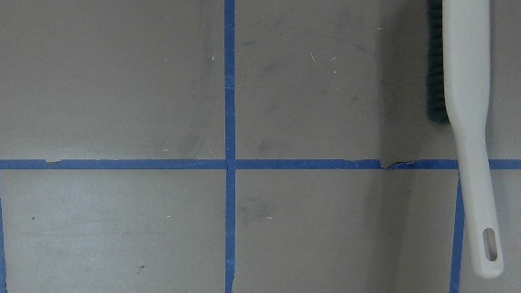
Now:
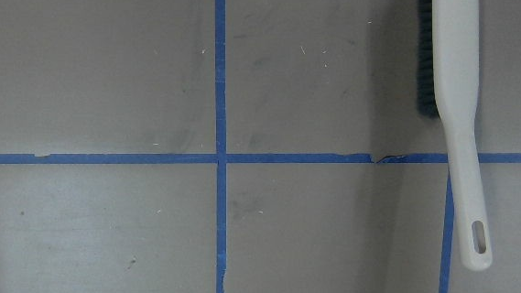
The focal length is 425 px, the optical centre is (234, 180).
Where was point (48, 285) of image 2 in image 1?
[59, 289]
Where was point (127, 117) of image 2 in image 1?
[137, 123]
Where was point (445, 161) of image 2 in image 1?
[455, 167]
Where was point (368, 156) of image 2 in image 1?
[378, 162]
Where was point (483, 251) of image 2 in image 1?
[494, 258]
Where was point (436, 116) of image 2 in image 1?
[446, 122]
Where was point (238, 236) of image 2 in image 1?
[247, 242]
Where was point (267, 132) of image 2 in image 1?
[277, 138]
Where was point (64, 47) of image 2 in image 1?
[75, 54]
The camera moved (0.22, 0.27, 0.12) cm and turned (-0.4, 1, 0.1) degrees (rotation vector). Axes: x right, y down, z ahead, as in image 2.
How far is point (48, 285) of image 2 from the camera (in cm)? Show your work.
Same point in image 1: (59, 289)
Lens distortion: small
With the camera's turn undone = (59, 289) rotated by (0.4, -1, -0.1) degrees = (51, 287)
Disparity in x = 51 − 48 = 3 px, too small to triangulate
Depth by eye ≈ 45.4 cm
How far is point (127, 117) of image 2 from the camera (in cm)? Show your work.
Same point in image 1: (137, 123)
Lens distortion: small
With the camera's turn undone = (137, 123) rotated by (0.4, -1, -0.1) degrees = (129, 120)
Disparity in y = 120 − 117 = 3 px, too small to triangulate
Depth by eye ≈ 42.7 cm
